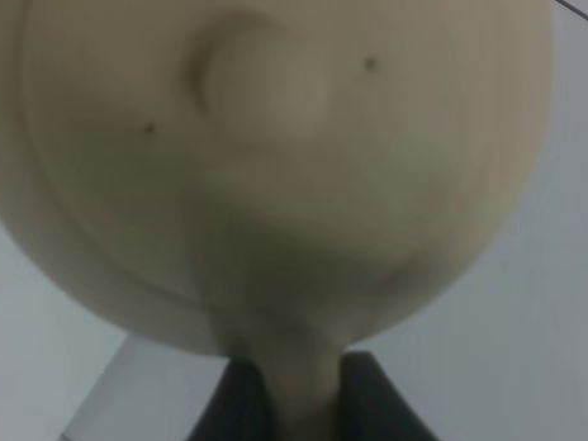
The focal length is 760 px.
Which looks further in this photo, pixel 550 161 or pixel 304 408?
pixel 550 161

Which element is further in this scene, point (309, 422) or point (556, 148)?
point (556, 148)

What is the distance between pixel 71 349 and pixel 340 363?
324 mm

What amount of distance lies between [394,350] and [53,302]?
0.236 meters

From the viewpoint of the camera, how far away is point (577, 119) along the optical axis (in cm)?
44.0

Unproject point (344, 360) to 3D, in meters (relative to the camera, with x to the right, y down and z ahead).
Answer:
(0.007, 0.020, 0.112)

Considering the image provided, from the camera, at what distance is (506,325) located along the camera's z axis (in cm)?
47.8

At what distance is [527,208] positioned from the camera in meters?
0.458

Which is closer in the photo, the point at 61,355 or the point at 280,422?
the point at 280,422

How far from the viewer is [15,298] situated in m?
0.297

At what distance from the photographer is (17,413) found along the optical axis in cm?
39.6

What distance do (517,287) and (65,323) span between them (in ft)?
0.873

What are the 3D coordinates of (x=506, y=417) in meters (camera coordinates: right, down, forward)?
(0.132, 0.123, 0.491)

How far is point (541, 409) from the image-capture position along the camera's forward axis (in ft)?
1.587

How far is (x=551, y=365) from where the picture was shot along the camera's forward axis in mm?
476

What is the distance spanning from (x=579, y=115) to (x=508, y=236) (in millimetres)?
80

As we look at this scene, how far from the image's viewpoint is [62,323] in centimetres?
36.6
